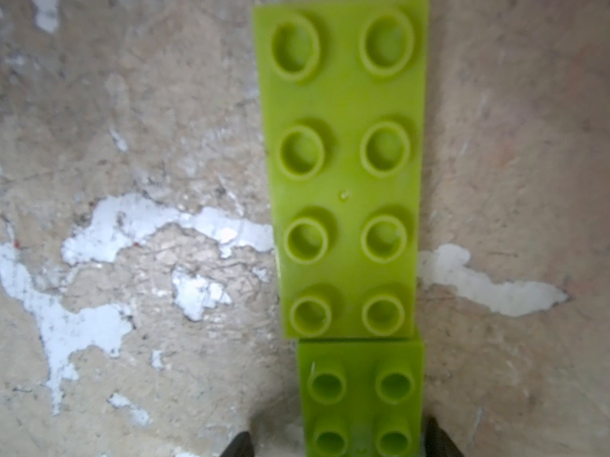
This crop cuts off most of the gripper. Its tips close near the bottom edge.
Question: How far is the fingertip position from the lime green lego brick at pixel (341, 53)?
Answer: The fingertips are 96 mm from the lime green lego brick at pixel (341, 53).

